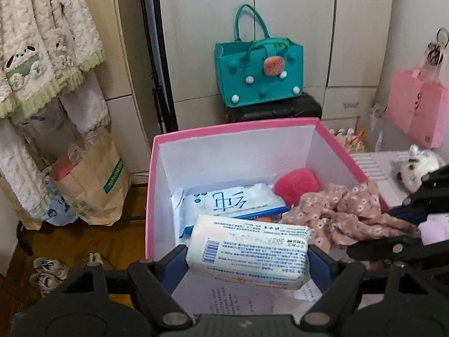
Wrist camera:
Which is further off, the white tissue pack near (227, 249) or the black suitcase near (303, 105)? the black suitcase
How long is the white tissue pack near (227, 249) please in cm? 7.5 cm
